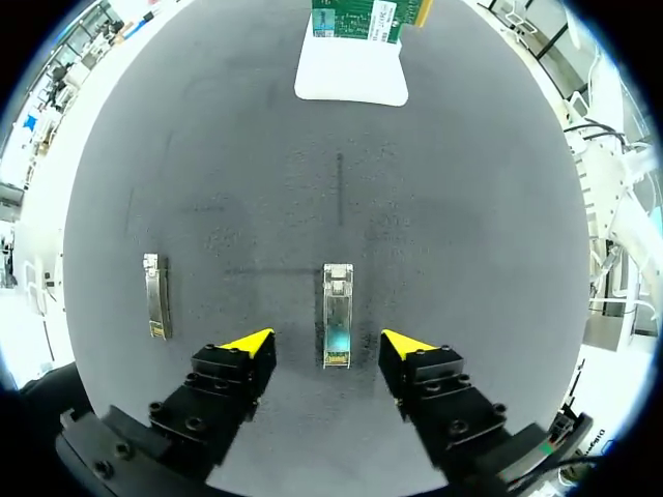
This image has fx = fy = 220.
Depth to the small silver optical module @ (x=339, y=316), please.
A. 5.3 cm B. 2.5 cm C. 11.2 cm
C

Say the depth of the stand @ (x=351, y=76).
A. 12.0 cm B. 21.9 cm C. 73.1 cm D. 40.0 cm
A

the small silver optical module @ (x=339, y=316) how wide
1.5 cm

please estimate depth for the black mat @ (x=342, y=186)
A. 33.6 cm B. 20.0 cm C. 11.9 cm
C

